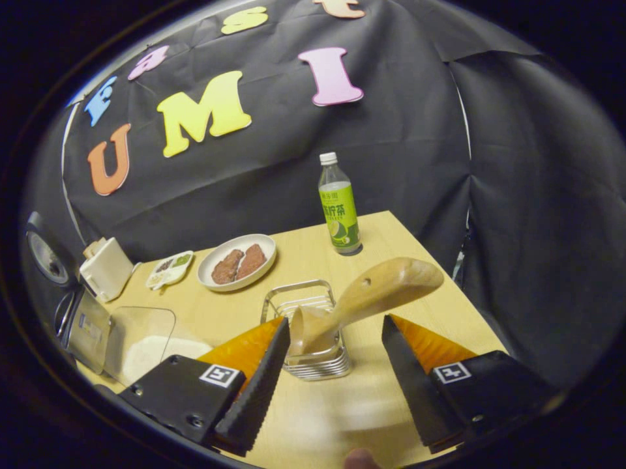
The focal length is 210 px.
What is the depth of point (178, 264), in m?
0.49
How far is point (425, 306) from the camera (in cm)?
25.5
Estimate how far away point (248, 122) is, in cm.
54.3
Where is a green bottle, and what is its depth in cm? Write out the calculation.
Location: (334, 183)
Endpoints: (323, 207), (353, 200)
Apparent span = √((353 - 323)² + (207 - 200)²) = 31 px
Real span ≈ 5.6 cm
Depth = focal length × real span / apparent span = 210 × 5.6 / 31 = 37.9 cm
